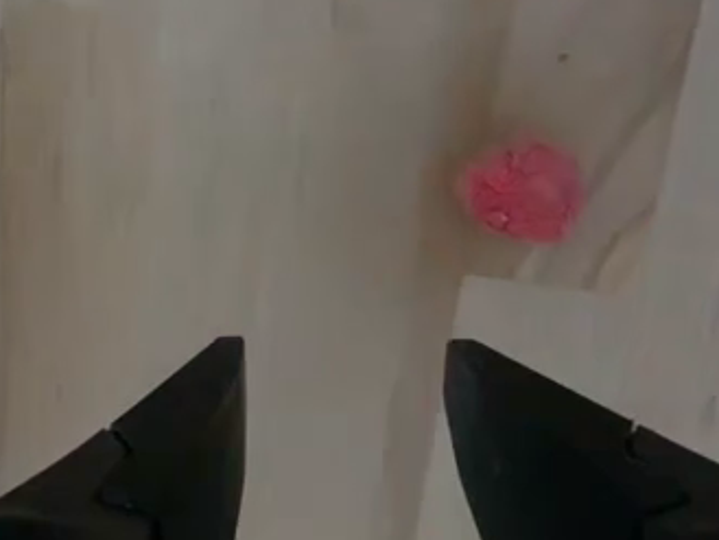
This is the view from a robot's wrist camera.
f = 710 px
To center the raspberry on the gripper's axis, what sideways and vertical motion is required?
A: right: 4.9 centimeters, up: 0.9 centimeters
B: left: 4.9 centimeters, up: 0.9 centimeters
A
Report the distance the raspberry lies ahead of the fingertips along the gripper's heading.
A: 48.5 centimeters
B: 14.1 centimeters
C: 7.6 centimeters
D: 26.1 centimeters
C
